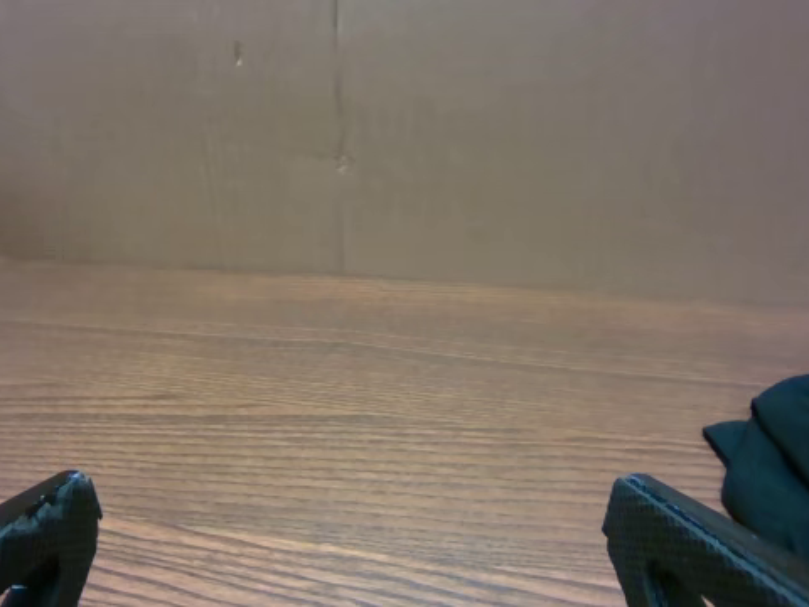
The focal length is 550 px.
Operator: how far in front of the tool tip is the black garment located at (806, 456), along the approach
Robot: In the pointing direction, the distance still to close between the jaws and the black garment located at (806, 456) is 19 cm.
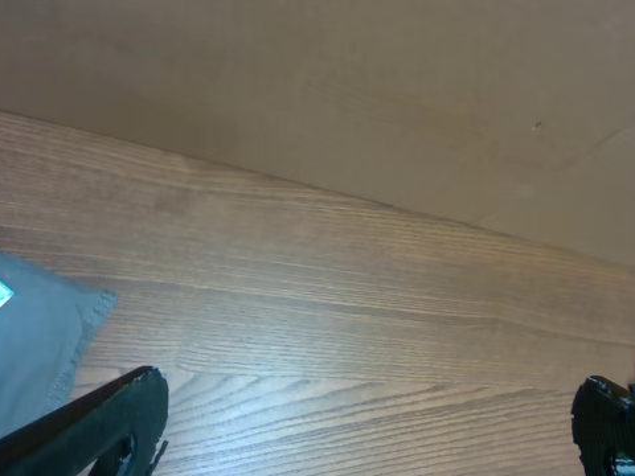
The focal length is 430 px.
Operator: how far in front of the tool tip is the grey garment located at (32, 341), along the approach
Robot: In the pointing direction, the distance still to close between the jaws and the grey garment located at (32, 341) is 18 cm.
